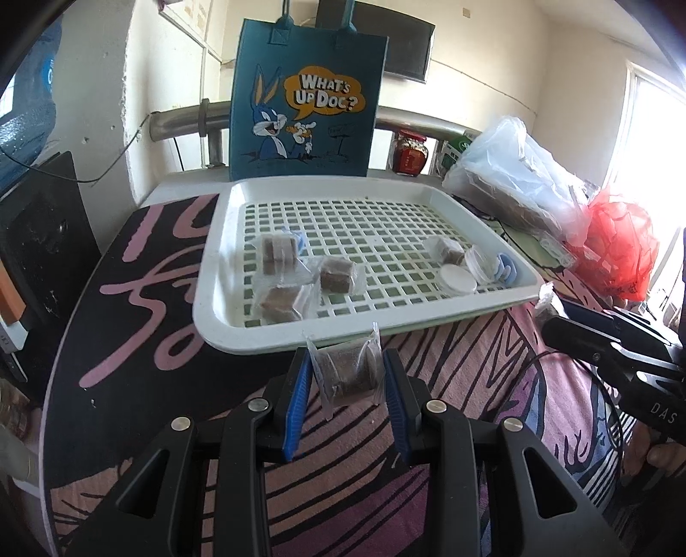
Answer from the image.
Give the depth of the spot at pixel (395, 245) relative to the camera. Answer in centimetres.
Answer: roughly 27.3 centimetres
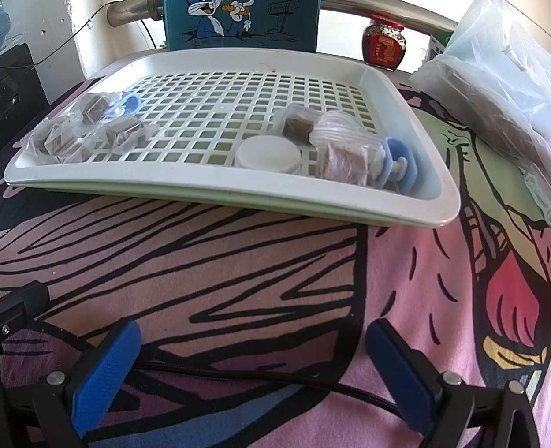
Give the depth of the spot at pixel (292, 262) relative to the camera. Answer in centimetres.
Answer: roughly 13.5 centimetres
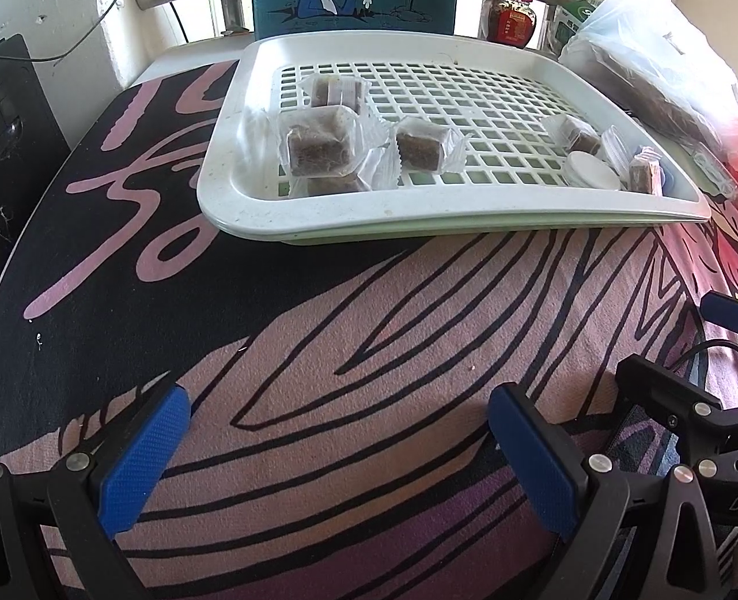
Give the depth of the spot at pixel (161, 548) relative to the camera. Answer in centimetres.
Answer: roughly 7.8 centimetres
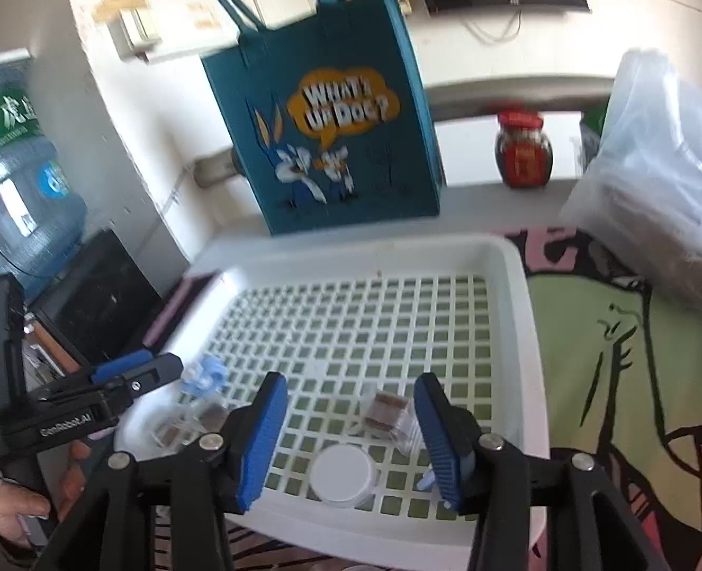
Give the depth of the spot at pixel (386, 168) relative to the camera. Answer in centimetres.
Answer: roughly 38.9 centimetres
